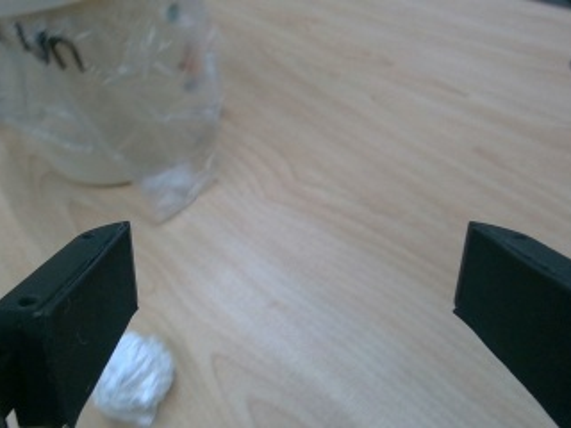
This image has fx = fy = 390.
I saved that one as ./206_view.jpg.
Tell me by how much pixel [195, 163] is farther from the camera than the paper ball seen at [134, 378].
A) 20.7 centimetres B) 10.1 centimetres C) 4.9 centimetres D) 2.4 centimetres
B)
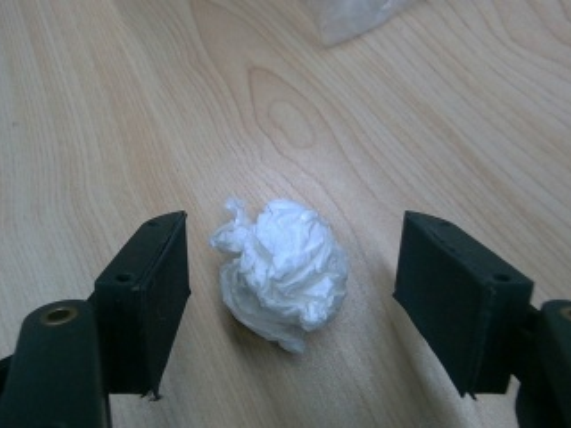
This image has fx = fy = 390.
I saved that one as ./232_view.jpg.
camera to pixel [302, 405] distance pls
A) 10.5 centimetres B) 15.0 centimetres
A)
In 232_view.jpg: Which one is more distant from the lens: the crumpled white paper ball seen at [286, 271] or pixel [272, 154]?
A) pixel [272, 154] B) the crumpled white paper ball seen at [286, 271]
A)
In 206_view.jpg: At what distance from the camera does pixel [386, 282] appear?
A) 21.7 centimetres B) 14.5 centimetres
A)
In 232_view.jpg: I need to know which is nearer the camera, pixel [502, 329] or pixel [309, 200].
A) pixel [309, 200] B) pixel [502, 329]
B)
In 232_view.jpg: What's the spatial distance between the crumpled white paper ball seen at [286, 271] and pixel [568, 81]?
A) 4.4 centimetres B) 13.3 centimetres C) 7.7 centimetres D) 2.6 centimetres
B)
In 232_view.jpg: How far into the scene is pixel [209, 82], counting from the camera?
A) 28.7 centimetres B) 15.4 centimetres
B)
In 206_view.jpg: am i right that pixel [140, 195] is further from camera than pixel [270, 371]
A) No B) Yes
B)
